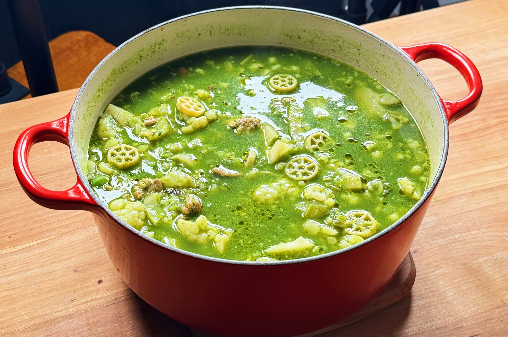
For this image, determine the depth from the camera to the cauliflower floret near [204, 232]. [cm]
I'd estimate 60 cm.
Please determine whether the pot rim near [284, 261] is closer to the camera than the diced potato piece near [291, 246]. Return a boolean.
true
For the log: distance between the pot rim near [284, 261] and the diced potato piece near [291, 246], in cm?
It comes to 8 cm.
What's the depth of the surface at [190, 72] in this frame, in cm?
That's 75 cm.
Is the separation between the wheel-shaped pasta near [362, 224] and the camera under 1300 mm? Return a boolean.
true
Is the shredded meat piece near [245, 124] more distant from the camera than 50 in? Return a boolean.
false
